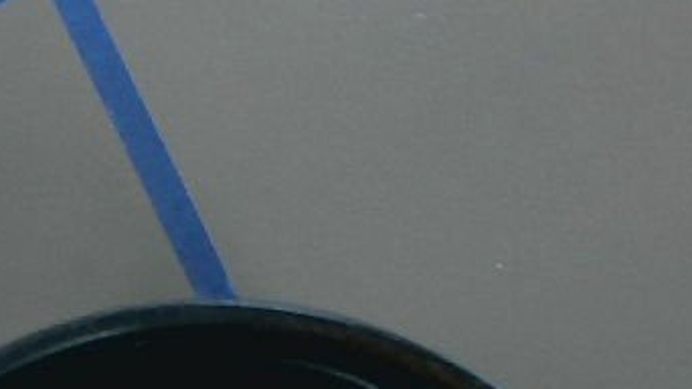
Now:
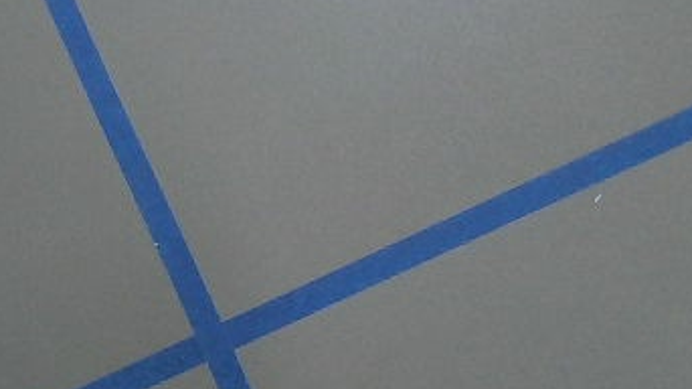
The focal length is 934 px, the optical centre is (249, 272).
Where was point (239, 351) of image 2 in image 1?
out of view
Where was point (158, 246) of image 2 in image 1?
out of view
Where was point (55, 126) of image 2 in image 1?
out of view
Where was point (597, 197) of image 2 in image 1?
out of view
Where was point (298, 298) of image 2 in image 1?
out of view
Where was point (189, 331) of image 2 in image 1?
out of view
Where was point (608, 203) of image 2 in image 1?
out of view
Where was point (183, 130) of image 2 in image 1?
out of view
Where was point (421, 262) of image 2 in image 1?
out of view
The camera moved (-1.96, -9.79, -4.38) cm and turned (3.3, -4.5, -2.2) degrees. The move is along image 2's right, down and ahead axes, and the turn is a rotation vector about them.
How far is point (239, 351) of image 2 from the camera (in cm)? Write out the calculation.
Match in image 1: out of view, so can't triangulate
Estimated depth ≈ 31.1 cm
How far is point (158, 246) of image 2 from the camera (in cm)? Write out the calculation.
Match in image 1: out of view, so can't triangulate
Estimated depth ≈ 31.9 cm
